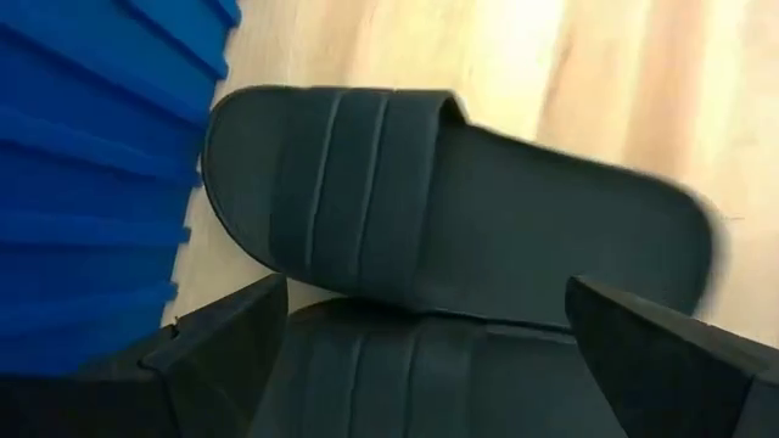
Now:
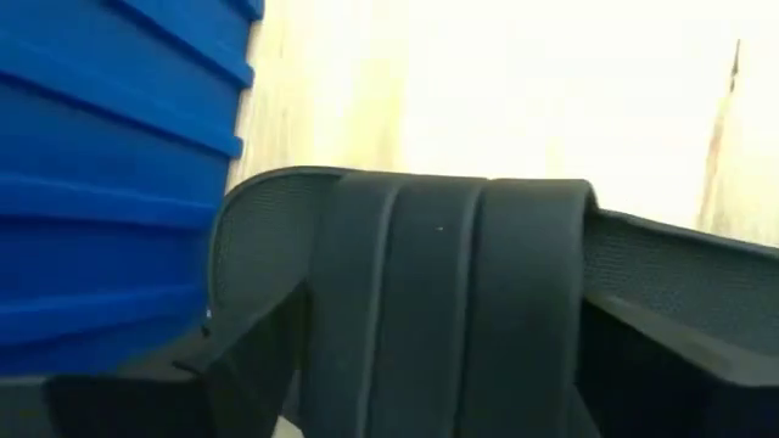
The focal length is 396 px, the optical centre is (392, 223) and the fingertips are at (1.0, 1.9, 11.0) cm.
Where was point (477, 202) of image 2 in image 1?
[384, 110]
